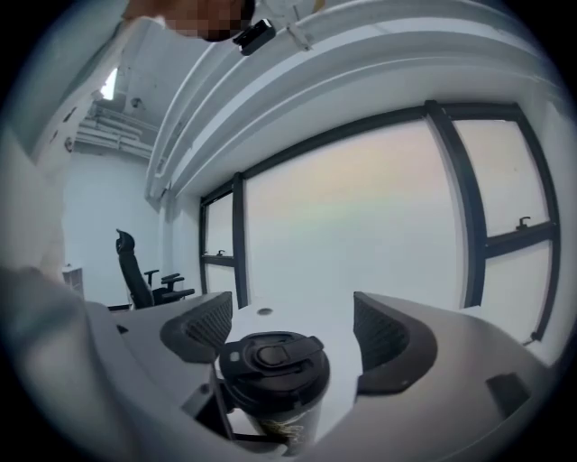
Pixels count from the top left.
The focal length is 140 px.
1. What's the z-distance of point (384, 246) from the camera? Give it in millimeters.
Depth: 662 millimeters.
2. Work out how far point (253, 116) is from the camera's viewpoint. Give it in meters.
0.860 meters or so.
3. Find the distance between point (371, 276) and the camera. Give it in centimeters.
Approximately 68.4 centimeters.
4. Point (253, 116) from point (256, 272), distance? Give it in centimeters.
~128.9 centimeters
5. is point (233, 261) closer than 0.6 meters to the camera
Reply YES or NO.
NO
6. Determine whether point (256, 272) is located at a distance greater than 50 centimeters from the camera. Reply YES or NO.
YES
